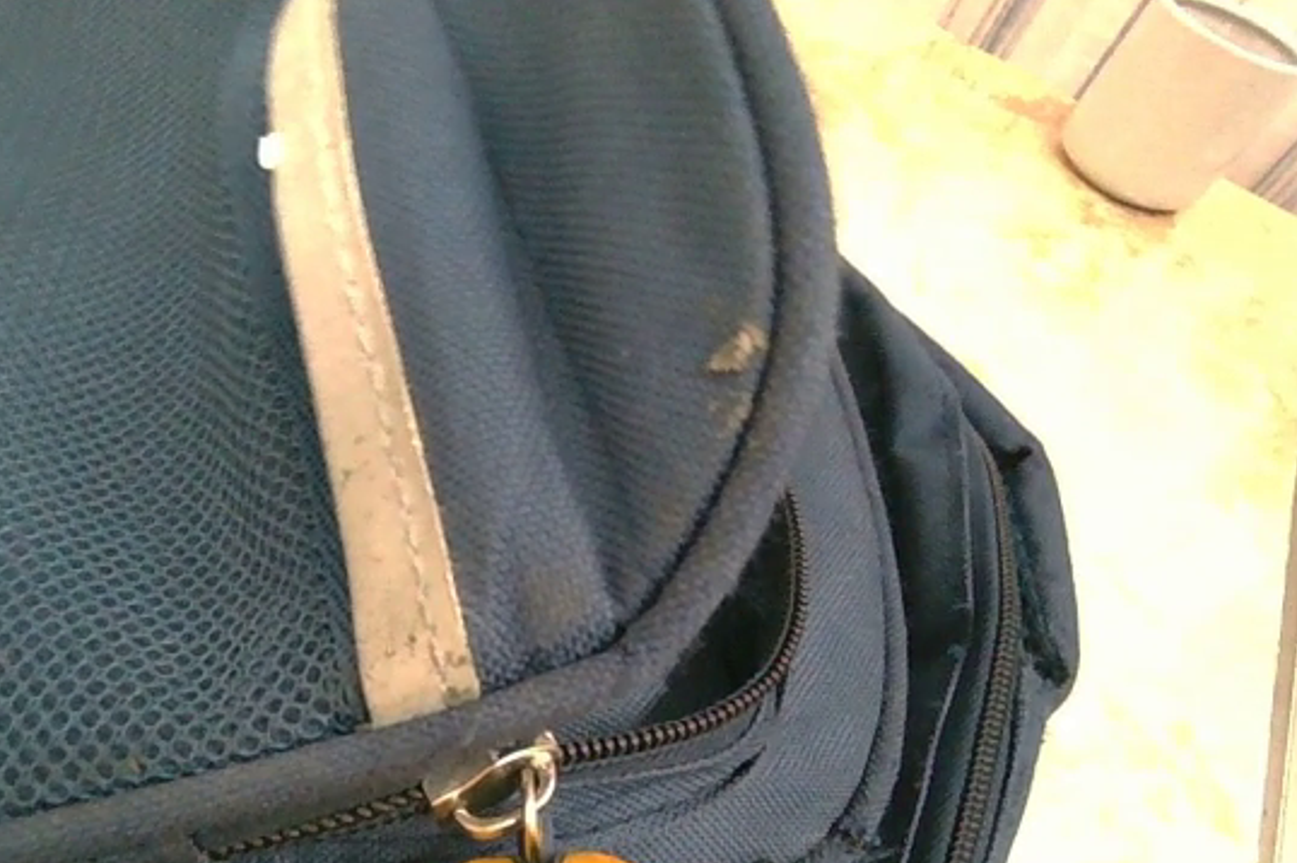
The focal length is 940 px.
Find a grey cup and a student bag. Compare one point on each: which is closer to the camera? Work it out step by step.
Grey cup: at (1192, 97), depth ≈ 41.4 cm
Student bag: at (59, 471), depth ≈ 9.9 cm
Compare the depths: 9.9 < 41.4
Closer to the camera: student bag
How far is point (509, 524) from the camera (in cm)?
8.6
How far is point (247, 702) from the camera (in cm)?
8.6
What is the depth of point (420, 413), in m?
0.088
